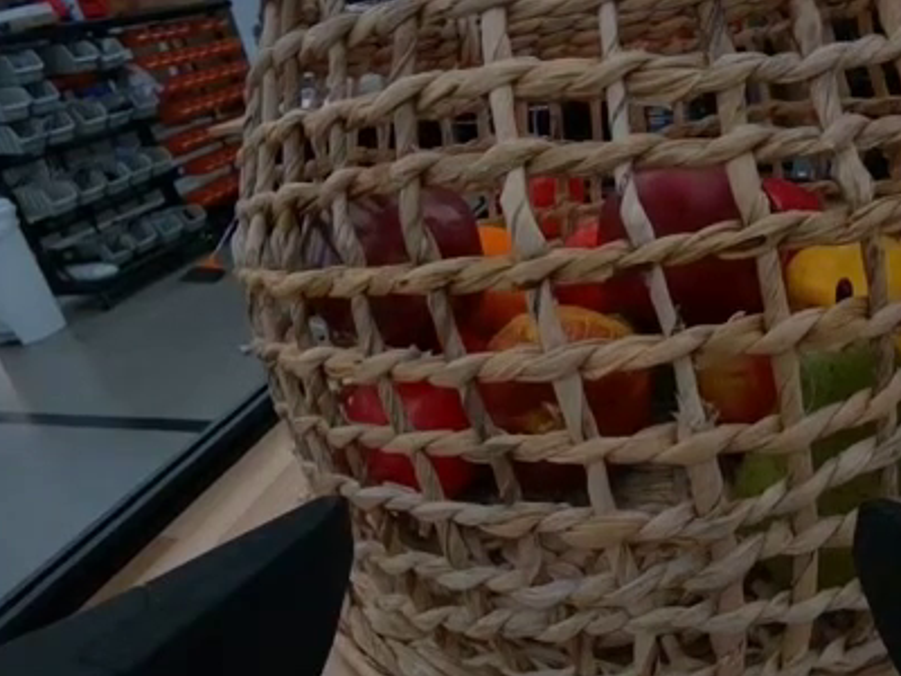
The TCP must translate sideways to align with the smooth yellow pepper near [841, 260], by 6.3 centimetres to the right.
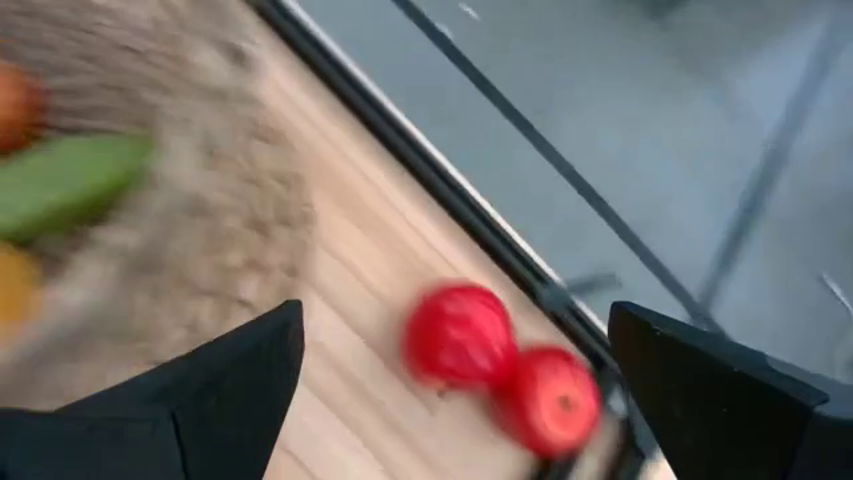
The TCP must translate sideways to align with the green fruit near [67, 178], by 21.9 centimetres to the left.
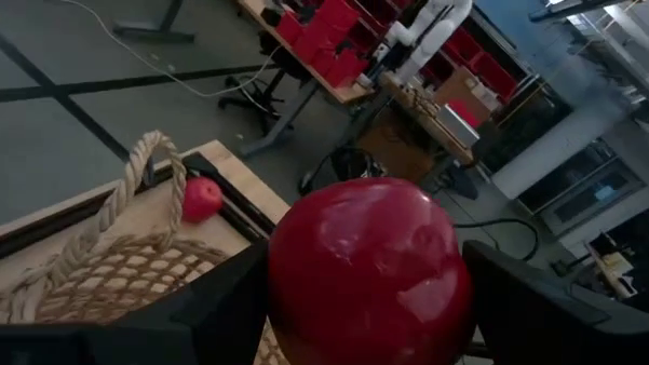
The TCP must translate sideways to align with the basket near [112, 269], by 21.7 centimetres to the left.
